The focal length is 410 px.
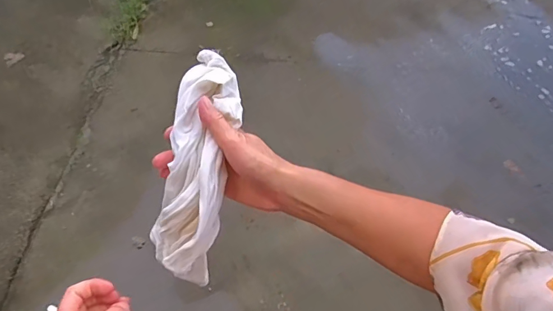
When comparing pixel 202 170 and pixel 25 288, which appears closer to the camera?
pixel 202 170

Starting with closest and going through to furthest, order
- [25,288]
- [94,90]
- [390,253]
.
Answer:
1. [390,253]
2. [25,288]
3. [94,90]

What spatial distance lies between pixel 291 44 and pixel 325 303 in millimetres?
1431

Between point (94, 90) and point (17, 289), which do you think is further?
point (94, 90)

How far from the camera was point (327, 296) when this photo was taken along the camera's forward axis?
1.577 meters

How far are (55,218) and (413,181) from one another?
152.5 cm

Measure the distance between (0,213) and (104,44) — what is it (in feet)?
3.678

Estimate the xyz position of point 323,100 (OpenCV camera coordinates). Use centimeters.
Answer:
(24.2, -28.5, 213.8)

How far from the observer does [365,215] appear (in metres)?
0.417

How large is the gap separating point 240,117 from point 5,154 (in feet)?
6.246

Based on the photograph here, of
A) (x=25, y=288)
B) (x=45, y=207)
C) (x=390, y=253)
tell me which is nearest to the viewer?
(x=390, y=253)

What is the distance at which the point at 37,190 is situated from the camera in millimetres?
1756

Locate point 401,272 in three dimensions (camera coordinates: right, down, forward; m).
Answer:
(0.129, 0.120, 0.426)

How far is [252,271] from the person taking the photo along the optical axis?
1570 mm

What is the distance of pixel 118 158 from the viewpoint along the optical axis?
1.851 metres

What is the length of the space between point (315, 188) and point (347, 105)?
1.660m

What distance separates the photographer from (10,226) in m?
1.643

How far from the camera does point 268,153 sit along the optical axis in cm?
42.9

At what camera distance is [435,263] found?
394mm

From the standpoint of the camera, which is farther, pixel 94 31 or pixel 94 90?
pixel 94 31

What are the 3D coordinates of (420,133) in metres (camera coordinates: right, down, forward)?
(0.686, -0.103, 1.965)

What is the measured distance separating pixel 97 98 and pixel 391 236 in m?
2.029

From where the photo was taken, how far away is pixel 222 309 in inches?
58.58
